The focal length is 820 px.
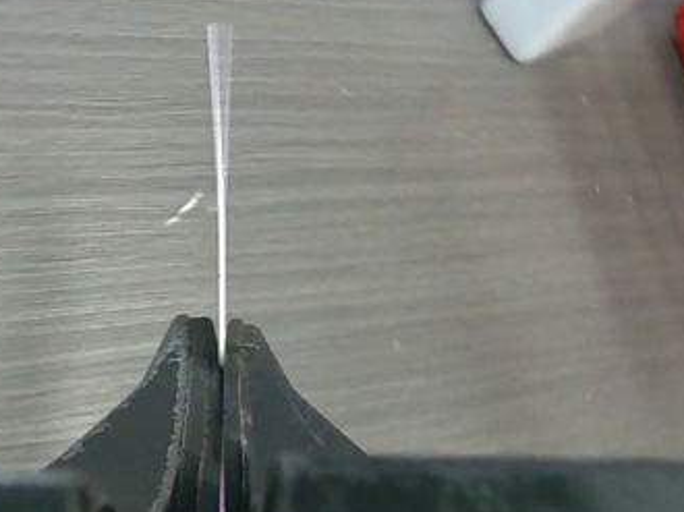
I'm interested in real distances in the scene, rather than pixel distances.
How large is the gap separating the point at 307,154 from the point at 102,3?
12.2cm

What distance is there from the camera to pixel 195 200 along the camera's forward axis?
359 mm

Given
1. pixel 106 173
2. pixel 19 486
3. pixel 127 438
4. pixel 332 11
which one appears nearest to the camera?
pixel 19 486

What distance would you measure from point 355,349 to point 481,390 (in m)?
0.065

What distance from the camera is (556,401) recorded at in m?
0.400

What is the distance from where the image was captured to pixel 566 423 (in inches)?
15.69

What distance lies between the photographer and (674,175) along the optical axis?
496 mm

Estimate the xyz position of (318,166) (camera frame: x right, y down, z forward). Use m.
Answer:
(-0.012, -0.043, 0.393)

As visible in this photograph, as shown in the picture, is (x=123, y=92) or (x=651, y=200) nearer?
(x=123, y=92)

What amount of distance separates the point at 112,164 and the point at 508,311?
20.1 cm

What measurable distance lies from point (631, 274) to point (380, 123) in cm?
15.7

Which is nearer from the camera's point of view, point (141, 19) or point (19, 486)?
point (19, 486)

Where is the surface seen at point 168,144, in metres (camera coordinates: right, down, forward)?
(-0.079, -0.051, 0.364)

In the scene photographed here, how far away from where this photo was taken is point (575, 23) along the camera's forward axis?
0.446 metres

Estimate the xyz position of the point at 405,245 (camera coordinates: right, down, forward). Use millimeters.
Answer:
(29, -5, 397)

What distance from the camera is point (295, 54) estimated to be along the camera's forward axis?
41.3 cm

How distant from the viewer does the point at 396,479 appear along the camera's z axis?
1.37 inches

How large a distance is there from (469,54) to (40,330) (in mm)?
282

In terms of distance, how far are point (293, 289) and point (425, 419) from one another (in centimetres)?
8.2

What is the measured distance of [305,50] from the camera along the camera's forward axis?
0.416 m

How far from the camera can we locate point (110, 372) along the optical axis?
0.315 meters

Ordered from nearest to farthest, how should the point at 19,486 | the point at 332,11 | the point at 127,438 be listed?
the point at 19,486 → the point at 127,438 → the point at 332,11
